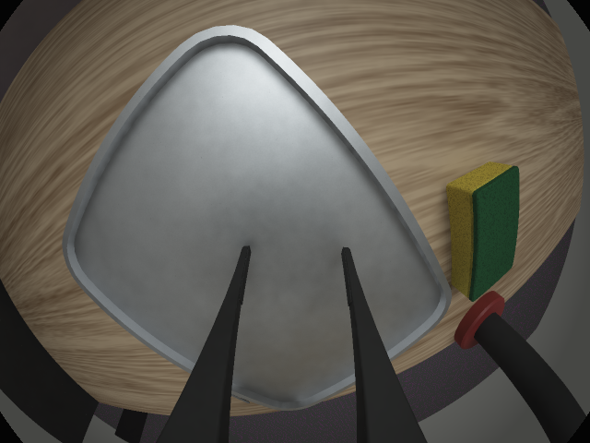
Q1. Of the spot at pixel 157,382 and the tray at 264,188, which one is farther from the camera?
A1. the spot at pixel 157,382

Q2. Estimate the camera's range to the sponge at 483,226.
A2. 11.6 centimeters

Q3. What depth would a depth sensor at the camera report for the spot at pixel 126,186?
A3. 11.2 centimeters

Q4. How far away from the viewer does the spot at pixel 236,220 sit?
A4. 12.8 centimeters

Q5. is the spot at pixel 217,66 closer than 5.1 centimeters to the camera
(yes/no)
A5. no

Q6. What is the Euclidean distance between the tray at 264,188 and the sponge at 483,226?
A6. 15.5 centimeters

Q7. Find the depth of the spot at pixel 322,107.
A7. 10.4 centimeters

